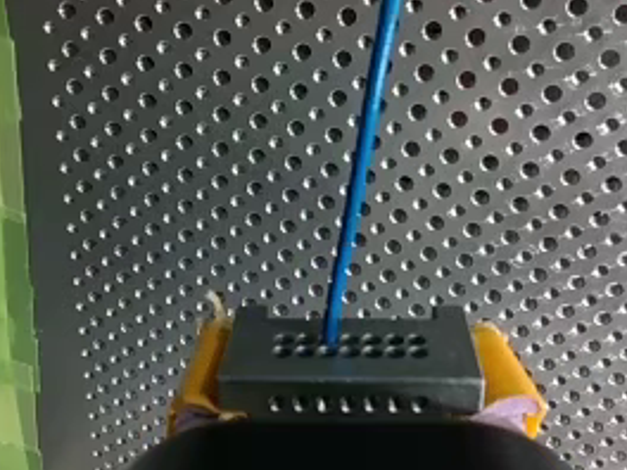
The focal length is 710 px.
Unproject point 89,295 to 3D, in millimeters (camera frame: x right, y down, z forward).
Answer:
(-143, 39, 463)

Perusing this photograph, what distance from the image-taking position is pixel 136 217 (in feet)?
1.384

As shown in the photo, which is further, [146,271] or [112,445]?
[112,445]

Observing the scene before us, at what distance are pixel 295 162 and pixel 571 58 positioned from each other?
0.481 ft

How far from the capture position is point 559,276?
1.257 ft

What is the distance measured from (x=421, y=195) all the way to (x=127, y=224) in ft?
0.574

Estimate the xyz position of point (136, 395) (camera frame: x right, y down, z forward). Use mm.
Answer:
(-123, 112, 503)

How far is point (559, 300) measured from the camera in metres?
0.391

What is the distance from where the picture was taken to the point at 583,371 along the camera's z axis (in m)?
0.413

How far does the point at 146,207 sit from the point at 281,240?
81mm

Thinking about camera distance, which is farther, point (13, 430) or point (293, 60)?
point (13, 430)

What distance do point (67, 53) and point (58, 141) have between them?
5.3cm

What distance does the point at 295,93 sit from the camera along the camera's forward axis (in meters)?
0.362

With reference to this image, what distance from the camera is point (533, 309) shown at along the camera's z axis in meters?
0.398

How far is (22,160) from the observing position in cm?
41.8

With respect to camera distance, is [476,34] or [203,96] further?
[203,96]

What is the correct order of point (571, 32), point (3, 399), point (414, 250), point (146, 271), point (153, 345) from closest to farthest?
point (571, 32) → point (414, 250) → point (146, 271) → point (153, 345) → point (3, 399)

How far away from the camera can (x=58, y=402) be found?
52.5 cm

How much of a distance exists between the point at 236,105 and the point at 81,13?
0.286ft

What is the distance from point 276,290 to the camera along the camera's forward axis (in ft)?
1.408

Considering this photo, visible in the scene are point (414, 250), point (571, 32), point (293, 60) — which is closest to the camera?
point (571, 32)

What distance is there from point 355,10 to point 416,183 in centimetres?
9.4

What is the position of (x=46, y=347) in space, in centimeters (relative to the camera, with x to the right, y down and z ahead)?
(-18.2, 7.7, 49.6)
